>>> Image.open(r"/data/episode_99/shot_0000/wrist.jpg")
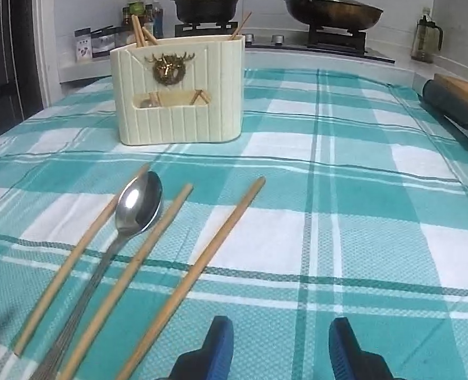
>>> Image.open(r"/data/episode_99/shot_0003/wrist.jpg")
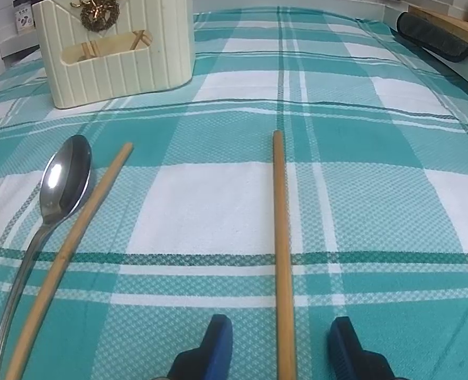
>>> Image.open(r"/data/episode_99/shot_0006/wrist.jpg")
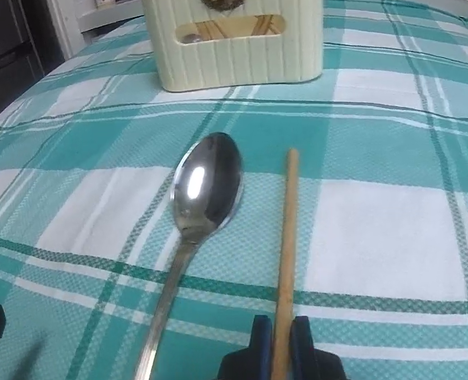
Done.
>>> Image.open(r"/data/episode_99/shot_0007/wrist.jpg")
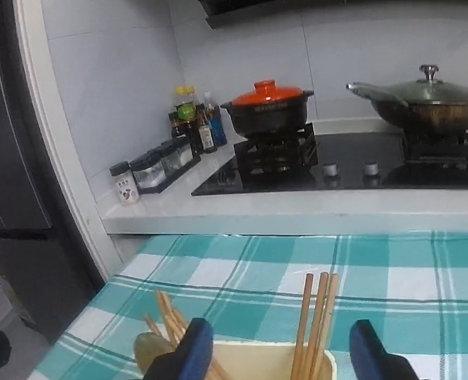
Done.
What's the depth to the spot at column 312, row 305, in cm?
42.7 cm
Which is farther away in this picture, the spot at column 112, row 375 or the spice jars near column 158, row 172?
The spice jars near column 158, row 172
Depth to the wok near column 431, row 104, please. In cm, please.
54.9 cm
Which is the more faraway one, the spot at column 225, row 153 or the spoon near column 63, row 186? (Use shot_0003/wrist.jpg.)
The spot at column 225, row 153
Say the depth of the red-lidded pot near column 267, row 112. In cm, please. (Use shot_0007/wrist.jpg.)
77.7 cm
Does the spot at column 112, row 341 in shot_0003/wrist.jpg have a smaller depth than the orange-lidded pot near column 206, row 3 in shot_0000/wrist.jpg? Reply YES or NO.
YES
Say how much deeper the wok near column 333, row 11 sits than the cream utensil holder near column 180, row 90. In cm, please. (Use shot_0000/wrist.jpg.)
45.7 cm
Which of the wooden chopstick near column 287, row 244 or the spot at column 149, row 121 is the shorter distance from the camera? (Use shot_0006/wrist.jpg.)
The wooden chopstick near column 287, row 244
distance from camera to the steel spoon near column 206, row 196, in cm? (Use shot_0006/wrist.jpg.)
16.5 cm
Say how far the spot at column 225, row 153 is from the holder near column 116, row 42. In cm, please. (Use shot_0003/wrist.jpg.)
17.3 cm
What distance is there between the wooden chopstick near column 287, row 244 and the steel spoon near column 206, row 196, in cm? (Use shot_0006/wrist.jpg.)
4.8 cm
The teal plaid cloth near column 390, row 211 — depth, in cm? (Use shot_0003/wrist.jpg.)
16.4 cm
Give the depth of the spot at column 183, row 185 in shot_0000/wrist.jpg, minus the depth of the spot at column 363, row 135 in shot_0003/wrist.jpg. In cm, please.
7.8 cm
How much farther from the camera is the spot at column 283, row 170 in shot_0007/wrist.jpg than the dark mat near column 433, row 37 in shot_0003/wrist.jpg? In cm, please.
39.2 cm
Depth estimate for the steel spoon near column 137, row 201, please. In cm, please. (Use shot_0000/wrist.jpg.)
25.4 cm
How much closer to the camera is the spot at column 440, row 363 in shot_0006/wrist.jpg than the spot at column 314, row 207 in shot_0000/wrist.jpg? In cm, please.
17.4 cm
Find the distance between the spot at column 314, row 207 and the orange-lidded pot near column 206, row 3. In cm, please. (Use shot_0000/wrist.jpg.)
92.4 cm
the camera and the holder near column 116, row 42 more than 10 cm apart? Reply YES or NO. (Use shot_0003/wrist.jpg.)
YES
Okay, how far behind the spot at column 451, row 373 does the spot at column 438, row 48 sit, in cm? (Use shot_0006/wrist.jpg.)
26.0 cm
